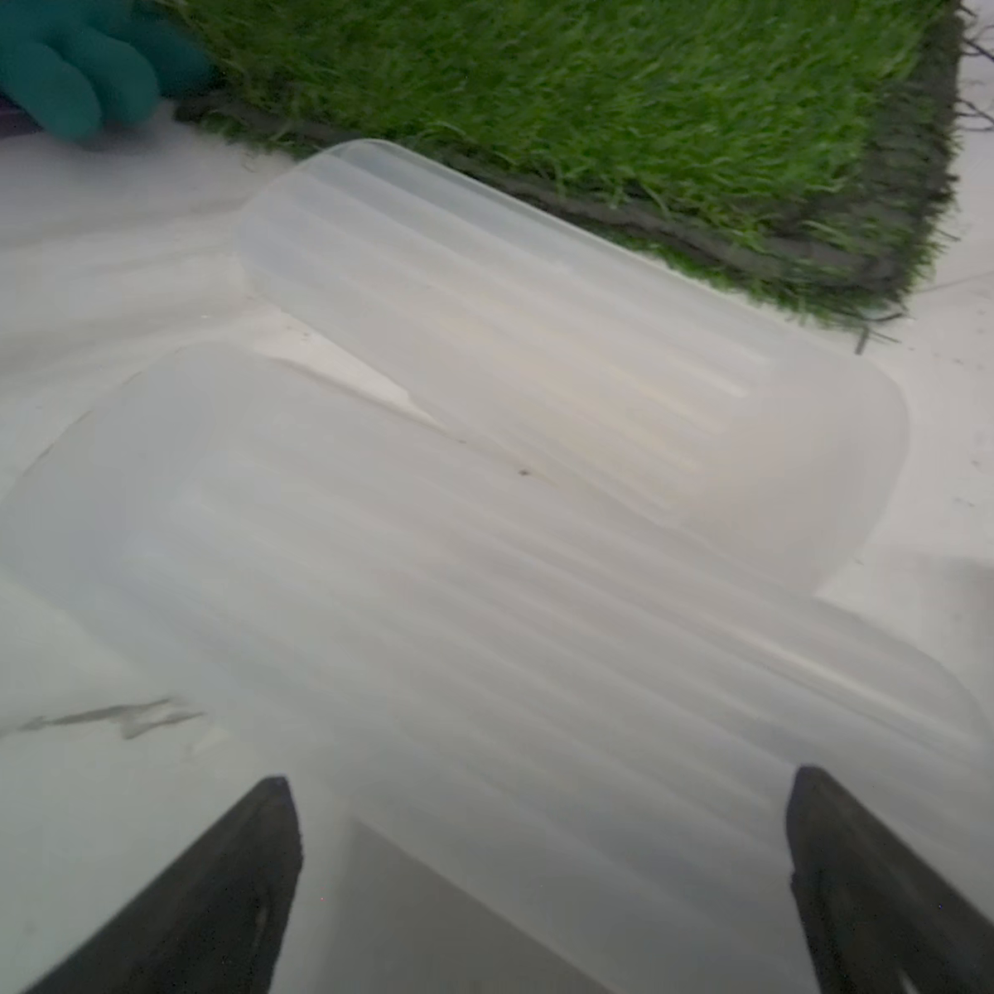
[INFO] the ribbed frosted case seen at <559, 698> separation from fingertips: 33 millimeters
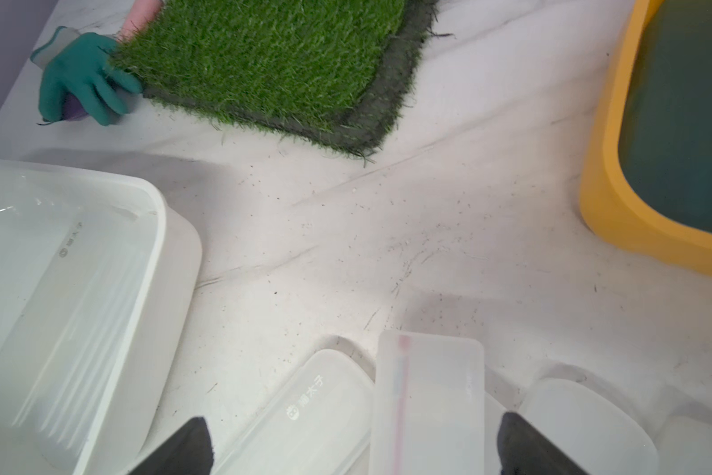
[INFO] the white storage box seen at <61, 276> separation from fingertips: 363 millimeters
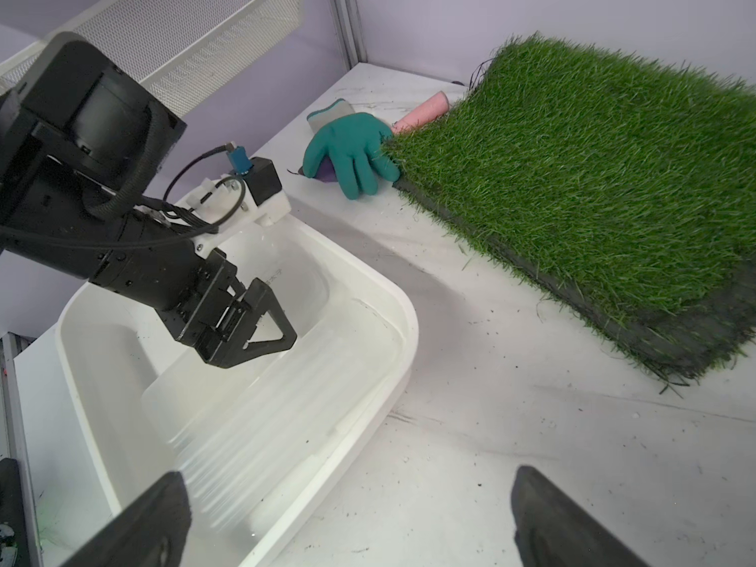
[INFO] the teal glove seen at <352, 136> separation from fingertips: 444 millimeters
